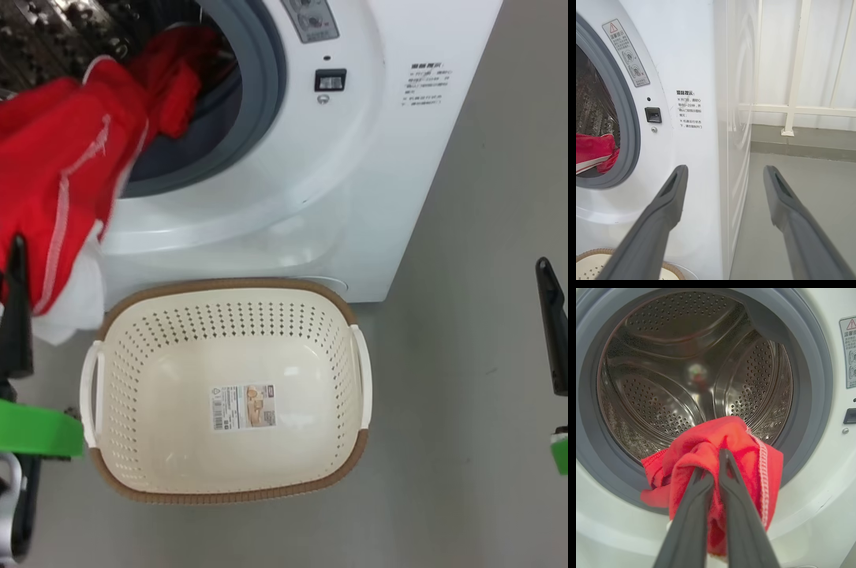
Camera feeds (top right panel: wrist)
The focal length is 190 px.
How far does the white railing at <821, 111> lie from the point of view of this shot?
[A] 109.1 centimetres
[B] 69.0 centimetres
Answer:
[A]
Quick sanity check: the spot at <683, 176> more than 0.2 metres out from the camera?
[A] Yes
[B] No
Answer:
[B]
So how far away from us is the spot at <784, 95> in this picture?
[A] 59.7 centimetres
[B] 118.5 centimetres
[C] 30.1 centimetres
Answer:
[B]
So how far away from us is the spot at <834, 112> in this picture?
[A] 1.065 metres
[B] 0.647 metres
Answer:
[A]
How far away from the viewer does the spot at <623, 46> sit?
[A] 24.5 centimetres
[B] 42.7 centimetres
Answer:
[A]
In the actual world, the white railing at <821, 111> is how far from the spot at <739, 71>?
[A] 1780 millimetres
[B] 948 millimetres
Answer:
[B]
